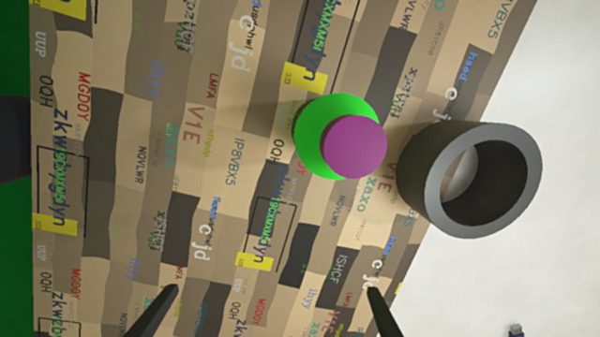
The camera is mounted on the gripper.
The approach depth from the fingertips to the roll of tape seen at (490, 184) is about 12.2 cm.
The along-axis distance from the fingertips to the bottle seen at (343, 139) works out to 2.3 cm.
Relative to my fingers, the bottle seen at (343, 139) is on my right.
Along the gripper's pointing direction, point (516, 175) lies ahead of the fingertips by 10.3 cm.
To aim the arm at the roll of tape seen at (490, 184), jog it 19.8 cm right and 0.0 cm up.
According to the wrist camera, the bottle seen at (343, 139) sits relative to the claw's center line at 6.2 cm up.
